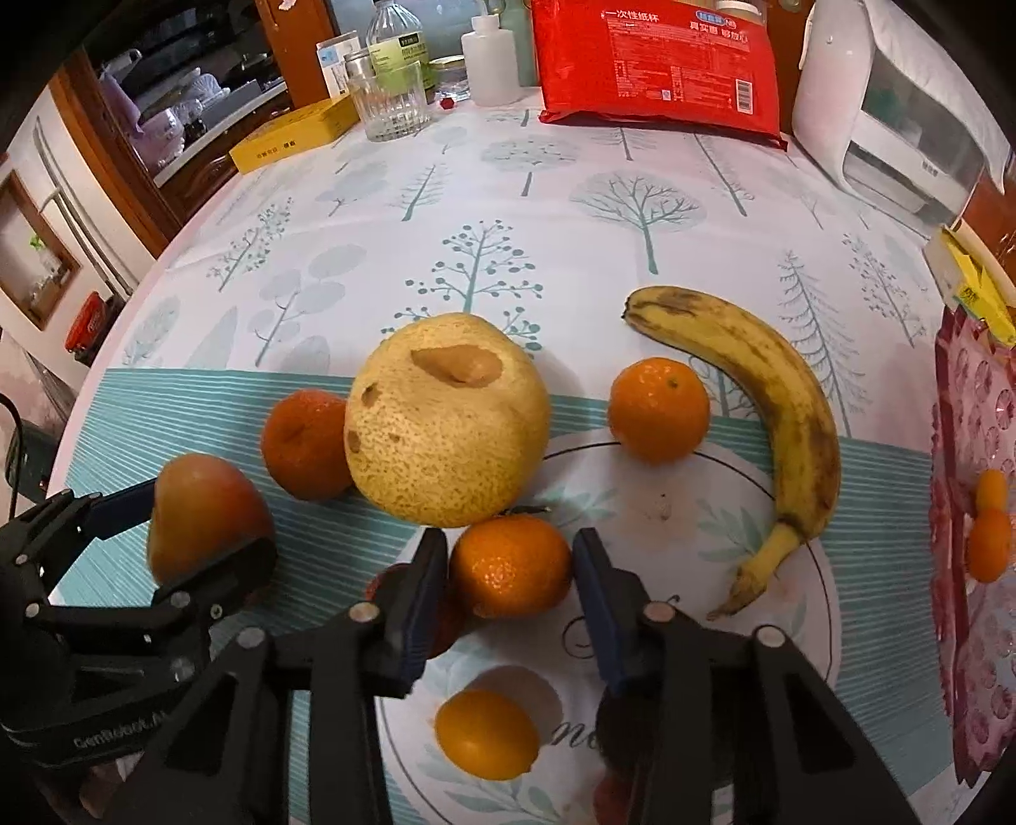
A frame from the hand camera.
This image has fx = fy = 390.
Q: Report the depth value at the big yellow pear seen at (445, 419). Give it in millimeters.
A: 98 millimeters
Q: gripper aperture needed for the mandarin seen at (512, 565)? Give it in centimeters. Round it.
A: 3 centimeters
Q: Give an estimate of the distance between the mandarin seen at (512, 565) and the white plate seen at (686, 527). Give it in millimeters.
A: 77 millimeters
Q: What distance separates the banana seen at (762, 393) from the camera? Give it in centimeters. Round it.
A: 14 centimeters
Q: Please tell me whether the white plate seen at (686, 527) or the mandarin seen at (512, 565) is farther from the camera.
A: The white plate
